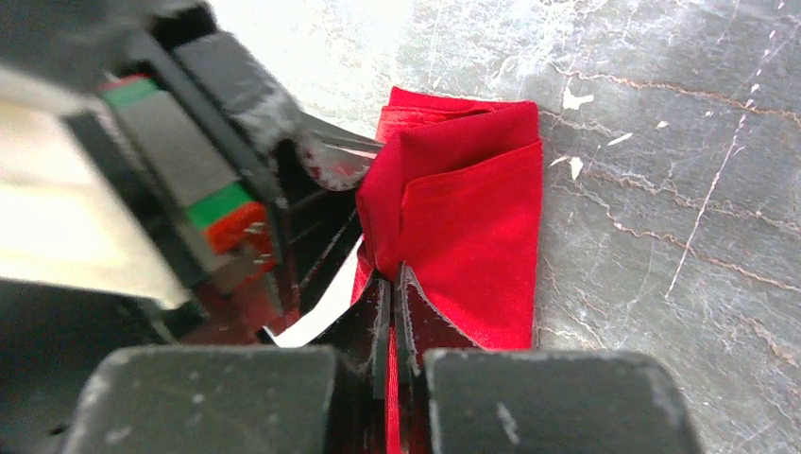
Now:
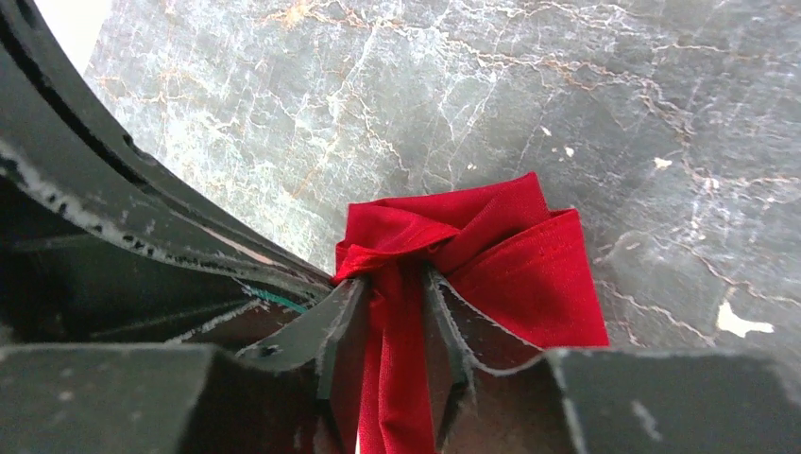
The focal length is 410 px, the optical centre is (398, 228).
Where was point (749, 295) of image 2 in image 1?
[579, 79]
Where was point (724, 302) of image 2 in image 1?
[566, 88]
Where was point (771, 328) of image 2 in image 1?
[592, 98]
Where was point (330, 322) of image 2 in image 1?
on the gripper
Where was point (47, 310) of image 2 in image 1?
moved
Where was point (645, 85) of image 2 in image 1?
out of view
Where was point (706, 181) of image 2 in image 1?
[550, 8]
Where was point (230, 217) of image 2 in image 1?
moved
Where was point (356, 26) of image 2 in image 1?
out of view
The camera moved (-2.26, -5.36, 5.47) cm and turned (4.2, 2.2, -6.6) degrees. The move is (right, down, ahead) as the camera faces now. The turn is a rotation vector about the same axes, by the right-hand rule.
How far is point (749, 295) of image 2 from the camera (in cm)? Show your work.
In image 1: (579, 79)
Lens distortion: small
Corrected for the turn = (579, 79) rotated by (-4.2, -2.2, 6.6) degrees = (570, 134)
Shift in x = 570 - 749 = -179 px
Pixels from centre = 570 - 398 = 172 px
Depth = (focal length × move right - pixels from centre × move ahead) / shift = (410 × (-2.26) - 172 × 5.47) / (-179) = (-926.6 - 940.84) / (-179) = -1867.44 / (-179) = 10.4 cm
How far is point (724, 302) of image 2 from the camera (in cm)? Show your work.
In image 1: (566, 88)
Lens distortion: small
Corrected for the turn = (566, 88) rotated by (-4.2, -2.2, 6.6) degrees = (557, 141)
Shift in x = 557 - 724 = -167 px
Pixels from centre = 557 - 398 = 159 px
Depth = (focal length × move right - pixels from centre × move ahead) / shift = (410 × (-2.26) - 159 × 5.47) / (-167) = (-926.6 - 869.73) / (-167) = -1796.33 / (-167) = 10.8 cm
